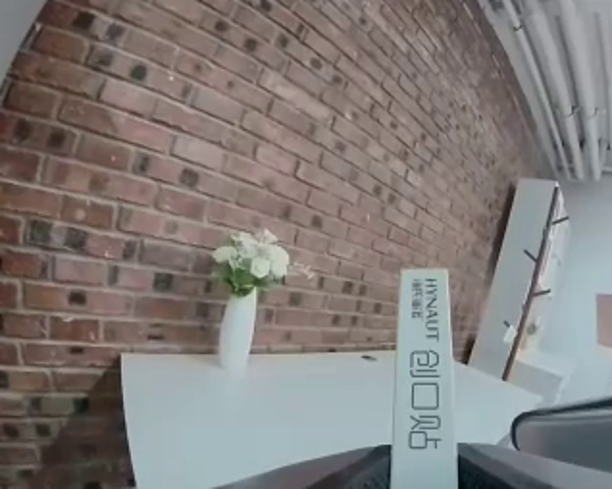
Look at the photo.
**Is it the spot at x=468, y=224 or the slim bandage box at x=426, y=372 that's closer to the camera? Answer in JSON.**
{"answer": "slim bandage box at x=426, y=372"}

